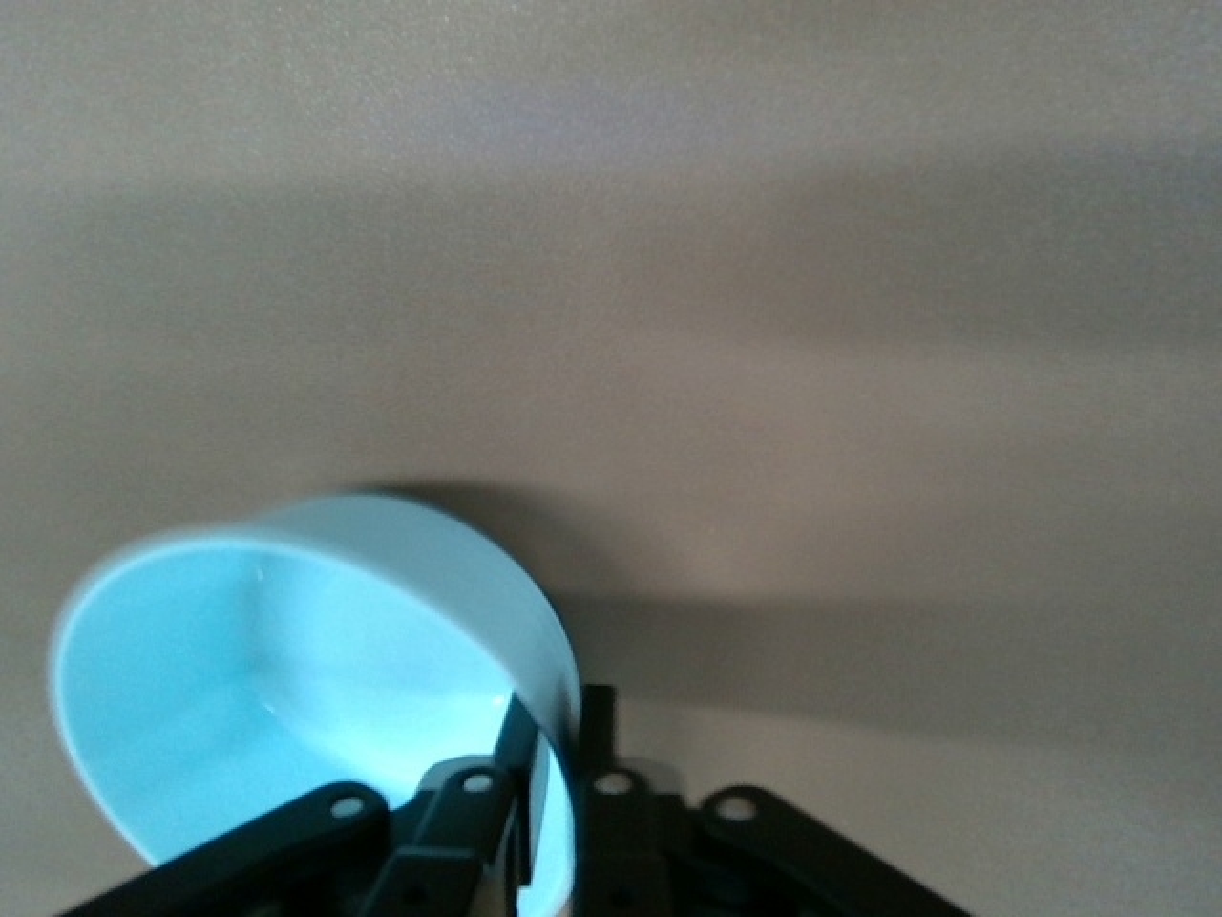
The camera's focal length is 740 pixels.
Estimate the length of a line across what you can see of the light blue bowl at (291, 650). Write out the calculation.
True size ≈ 10.8 cm
Edges: (58, 723), (548, 605)
Apparent size = sqrt((548 - 58)^2 + (723 - 605)^2) = 504 px
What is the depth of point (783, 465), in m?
0.154
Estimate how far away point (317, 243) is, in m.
0.156
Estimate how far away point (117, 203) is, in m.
0.162
